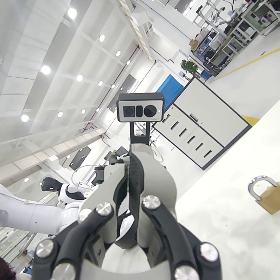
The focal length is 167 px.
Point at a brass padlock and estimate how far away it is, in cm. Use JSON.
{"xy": [272, 196], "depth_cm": 23.7}
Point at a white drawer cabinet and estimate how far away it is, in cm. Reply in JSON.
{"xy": [200, 130], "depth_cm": 196.4}
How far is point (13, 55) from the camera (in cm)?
269.2
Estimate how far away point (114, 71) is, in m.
5.906
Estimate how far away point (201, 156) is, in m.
2.072
